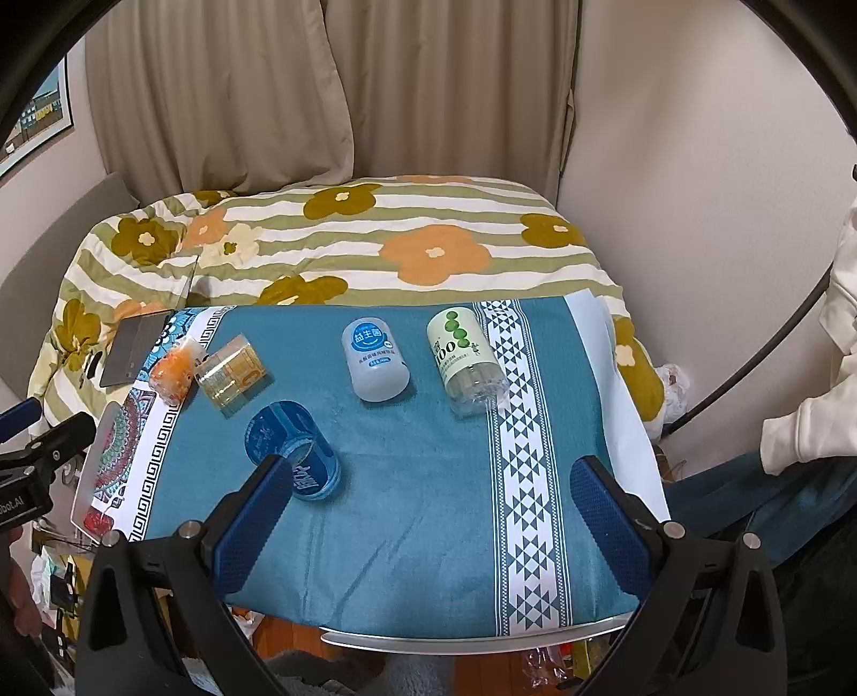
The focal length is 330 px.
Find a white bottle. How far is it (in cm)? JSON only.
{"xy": [379, 370], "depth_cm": 31.5}
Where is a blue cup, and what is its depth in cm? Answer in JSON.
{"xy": [284, 429], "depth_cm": 27.6}
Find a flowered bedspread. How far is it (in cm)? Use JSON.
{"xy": [403, 240], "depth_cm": 86.5}
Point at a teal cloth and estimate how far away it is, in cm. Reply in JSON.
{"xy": [397, 554], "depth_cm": 25.8}
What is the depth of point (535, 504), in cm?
28.5
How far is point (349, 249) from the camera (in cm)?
84.6
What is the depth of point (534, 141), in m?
1.145
